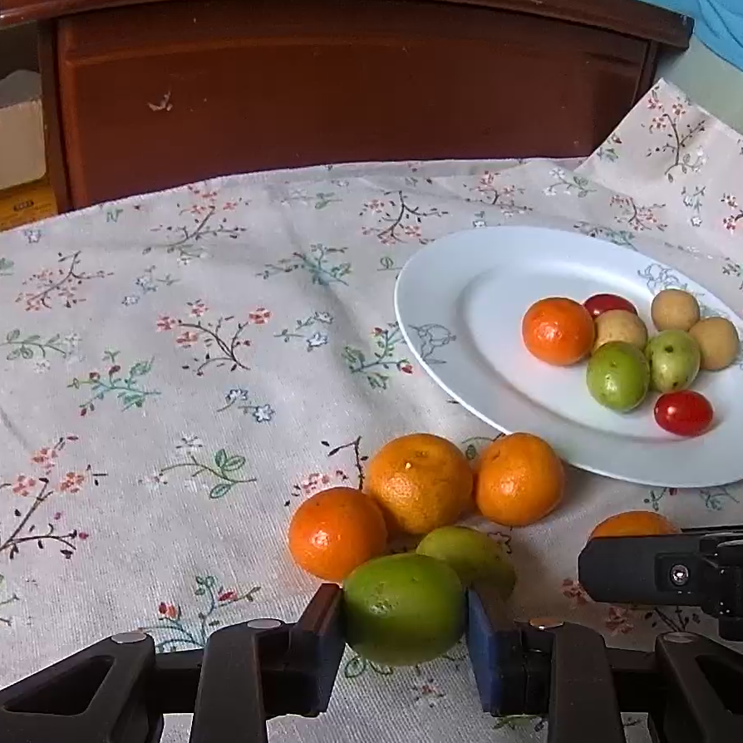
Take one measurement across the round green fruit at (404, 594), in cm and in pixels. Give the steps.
Actual size ≈ 2.7 cm
Endpoints: (400, 554), (411, 665)
Size in pixels = √((411 − 400)² + (665 − 554)²) = 112 px
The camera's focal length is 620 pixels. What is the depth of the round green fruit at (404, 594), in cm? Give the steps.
Distance from the camera = focal length × actual size / size in pixels = 620 × 2.7 / 112 = 14.9 cm
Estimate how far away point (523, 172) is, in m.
0.44
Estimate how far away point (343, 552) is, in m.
0.18
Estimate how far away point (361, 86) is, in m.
0.36
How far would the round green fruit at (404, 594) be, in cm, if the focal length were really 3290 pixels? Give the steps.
Distance from the camera = focal length × actual size / size in pixels = 3290 × 2.7 / 112 = 79.3 cm
